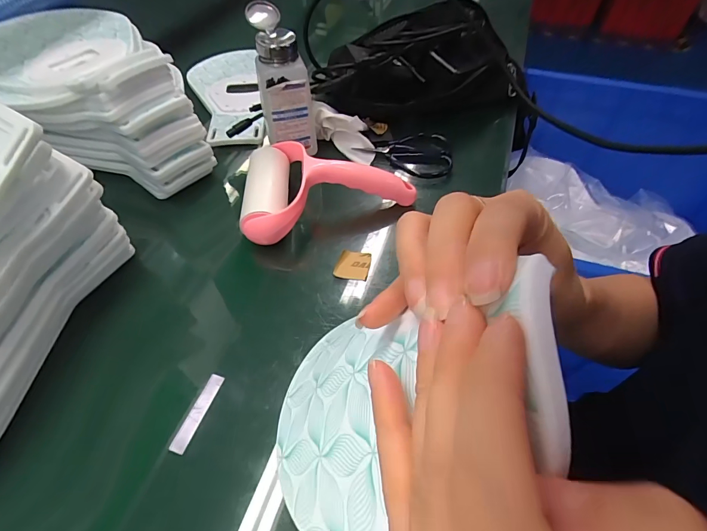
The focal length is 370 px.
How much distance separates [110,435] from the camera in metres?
0.381

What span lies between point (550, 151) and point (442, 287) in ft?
2.541

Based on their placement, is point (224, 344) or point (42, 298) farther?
point (224, 344)

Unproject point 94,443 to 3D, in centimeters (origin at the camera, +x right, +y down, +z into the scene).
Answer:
(-25.9, 17.9, 36.6)

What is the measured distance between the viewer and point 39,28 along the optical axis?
0.418 metres

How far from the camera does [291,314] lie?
47.90 inches

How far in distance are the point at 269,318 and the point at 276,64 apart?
94.2 cm

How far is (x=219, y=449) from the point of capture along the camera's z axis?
1.228 metres

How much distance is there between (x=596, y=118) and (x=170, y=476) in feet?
4.884

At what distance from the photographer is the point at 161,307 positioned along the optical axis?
40.7 cm

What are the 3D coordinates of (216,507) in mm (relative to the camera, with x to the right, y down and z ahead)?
(-441, 780, 1176)

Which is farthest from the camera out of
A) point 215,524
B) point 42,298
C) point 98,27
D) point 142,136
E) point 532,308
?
point 215,524

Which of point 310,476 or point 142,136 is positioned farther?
point 142,136

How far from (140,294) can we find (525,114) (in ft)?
1.838

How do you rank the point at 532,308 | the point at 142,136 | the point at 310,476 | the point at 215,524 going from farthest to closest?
1. the point at 215,524
2. the point at 142,136
3. the point at 310,476
4. the point at 532,308

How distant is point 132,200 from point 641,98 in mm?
883

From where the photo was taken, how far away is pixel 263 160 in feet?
1.309

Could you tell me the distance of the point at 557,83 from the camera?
684 millimetres

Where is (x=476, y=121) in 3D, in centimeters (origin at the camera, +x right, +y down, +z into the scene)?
(17.7, -20.6, 52.3)

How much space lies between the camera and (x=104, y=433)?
374 mm

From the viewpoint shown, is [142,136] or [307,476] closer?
[307,476]

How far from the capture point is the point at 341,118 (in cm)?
43.2

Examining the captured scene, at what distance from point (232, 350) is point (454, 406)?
1.226m
